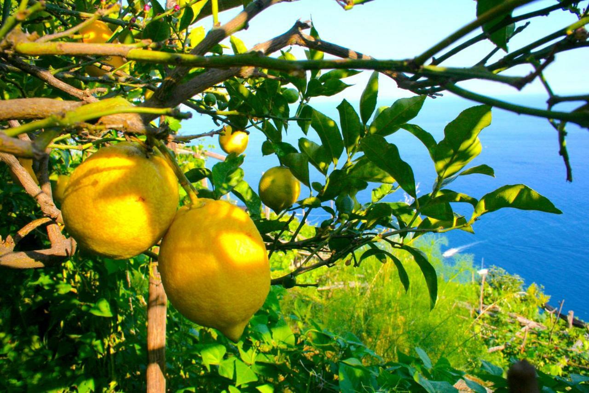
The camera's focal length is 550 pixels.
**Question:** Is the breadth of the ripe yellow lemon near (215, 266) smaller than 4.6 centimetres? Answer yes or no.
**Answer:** No.

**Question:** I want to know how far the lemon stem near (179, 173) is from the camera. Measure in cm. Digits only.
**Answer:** 44.8

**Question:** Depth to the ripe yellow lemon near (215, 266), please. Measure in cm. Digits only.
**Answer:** 43.8

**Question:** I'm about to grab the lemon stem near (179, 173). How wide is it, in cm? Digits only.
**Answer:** 0.6

